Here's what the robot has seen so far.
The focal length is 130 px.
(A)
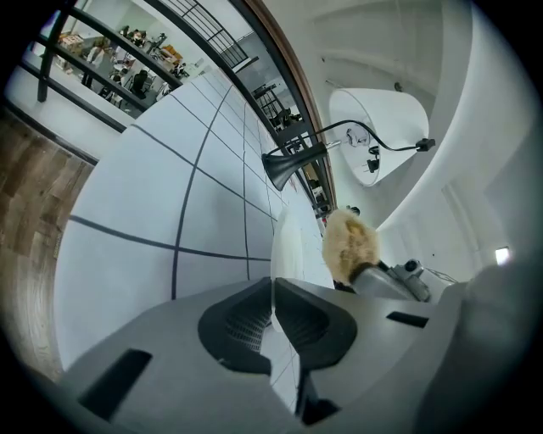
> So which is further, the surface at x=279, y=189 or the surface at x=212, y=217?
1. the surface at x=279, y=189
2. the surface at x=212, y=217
1.
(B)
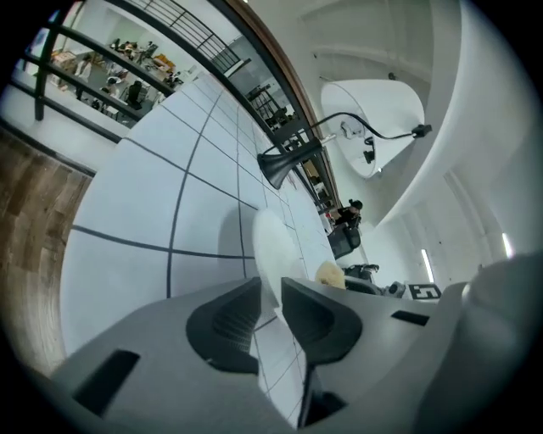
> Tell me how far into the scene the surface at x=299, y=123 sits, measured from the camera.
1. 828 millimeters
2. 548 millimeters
2.
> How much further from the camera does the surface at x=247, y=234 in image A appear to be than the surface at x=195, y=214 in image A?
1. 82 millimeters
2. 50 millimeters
2.
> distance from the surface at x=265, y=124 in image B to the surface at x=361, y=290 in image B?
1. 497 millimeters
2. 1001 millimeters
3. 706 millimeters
3.
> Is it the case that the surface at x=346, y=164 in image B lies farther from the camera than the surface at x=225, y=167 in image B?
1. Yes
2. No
1.
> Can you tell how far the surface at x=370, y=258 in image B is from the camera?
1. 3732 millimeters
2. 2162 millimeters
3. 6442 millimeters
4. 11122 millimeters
1.
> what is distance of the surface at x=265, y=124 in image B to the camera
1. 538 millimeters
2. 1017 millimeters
1.
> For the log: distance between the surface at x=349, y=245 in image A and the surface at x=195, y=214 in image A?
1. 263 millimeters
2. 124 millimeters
2.
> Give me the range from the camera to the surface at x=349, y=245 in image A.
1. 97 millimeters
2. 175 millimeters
1.
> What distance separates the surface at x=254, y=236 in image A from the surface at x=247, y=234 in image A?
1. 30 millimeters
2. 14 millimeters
2.
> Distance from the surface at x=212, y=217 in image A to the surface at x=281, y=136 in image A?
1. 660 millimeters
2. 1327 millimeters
1.
